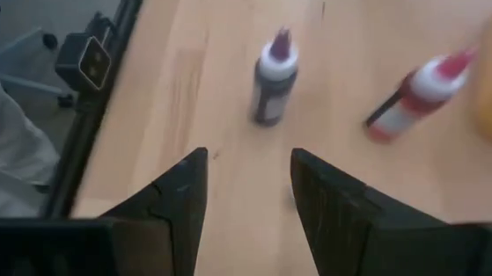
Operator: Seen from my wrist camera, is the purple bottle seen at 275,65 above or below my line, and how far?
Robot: Up by 0.018 m
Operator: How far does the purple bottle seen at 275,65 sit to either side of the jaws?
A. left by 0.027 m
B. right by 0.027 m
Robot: B. right by 0.027 m
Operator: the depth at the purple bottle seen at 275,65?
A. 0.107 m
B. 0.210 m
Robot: B. 0.210 m
